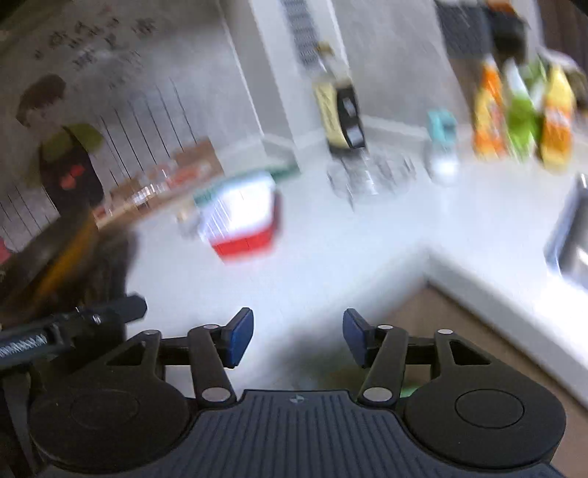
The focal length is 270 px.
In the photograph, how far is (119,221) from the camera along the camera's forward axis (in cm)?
65.1

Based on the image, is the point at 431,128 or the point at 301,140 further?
the point at 301,140

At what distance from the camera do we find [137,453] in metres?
0.04

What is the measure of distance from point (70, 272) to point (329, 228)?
1.564ft

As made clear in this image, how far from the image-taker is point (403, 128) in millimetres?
516

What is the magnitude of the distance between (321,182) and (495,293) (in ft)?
1.28

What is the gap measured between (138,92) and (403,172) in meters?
0.66

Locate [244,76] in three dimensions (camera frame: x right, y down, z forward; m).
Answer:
(-0.137, -0.465, 0.616)

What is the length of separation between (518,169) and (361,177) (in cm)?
34.1

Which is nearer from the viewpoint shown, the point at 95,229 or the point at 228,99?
the point at 95,229

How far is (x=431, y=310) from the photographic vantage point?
1.170 feet

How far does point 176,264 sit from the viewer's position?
1.523 feet

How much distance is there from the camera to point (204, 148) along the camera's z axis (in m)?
0.69

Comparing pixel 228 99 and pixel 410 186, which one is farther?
pixel 228 99

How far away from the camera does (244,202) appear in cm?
51.4

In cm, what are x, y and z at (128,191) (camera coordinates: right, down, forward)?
(-45.5, -16.3, 63.3)

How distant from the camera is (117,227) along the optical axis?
0.65 metres
